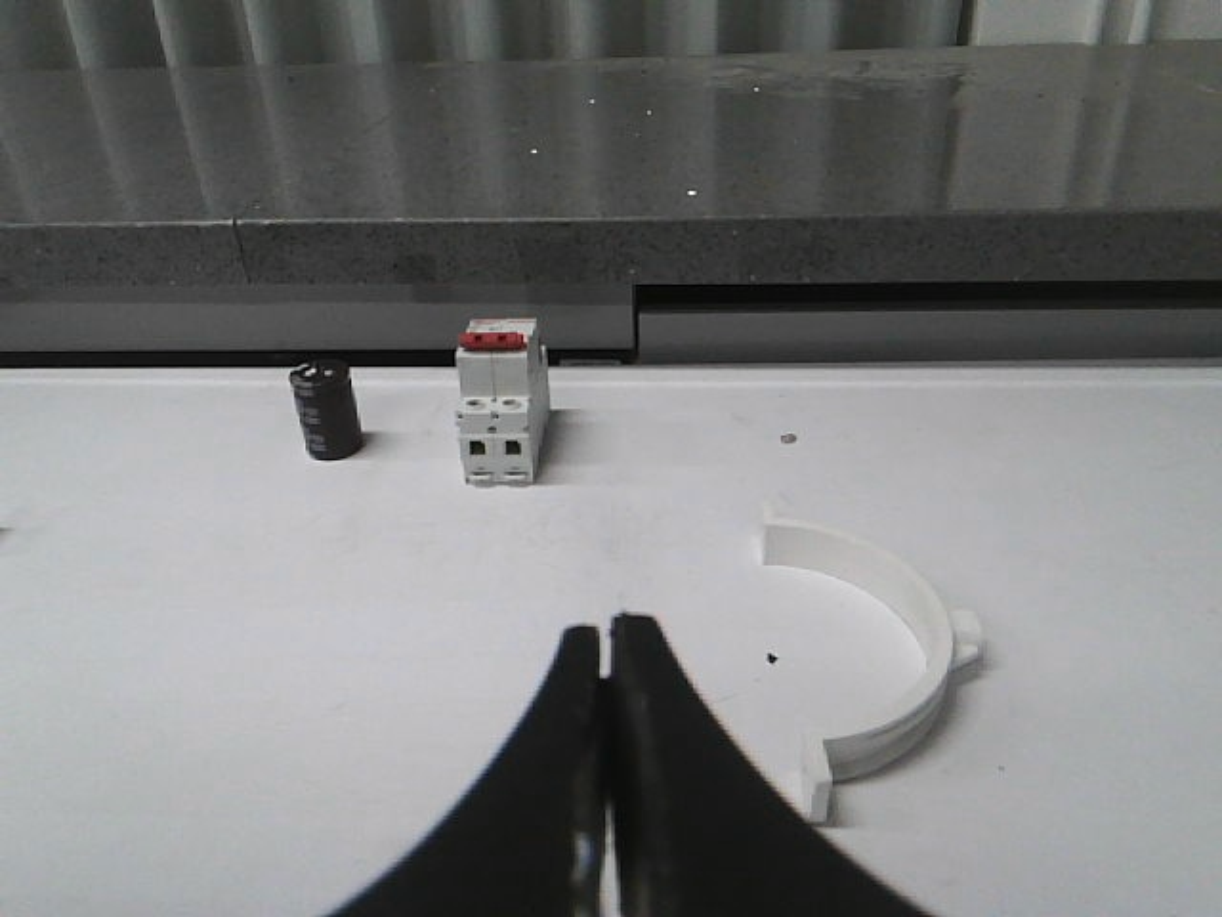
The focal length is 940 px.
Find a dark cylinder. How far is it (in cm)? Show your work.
Pixel: (319, 383)
Edge pixels: (317, 362), (336, 459)
Size in pixels = sqrt((336 - 317)^2 + (459 - 362)^2) = 99 px
Physical size: about 5.2 cm
Distance = focal length * physical size / size in pixels = 940 * 5.2 / 99 = 49.4 cm
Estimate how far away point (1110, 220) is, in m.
0.499
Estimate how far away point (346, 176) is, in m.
0.618
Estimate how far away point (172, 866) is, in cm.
29.1
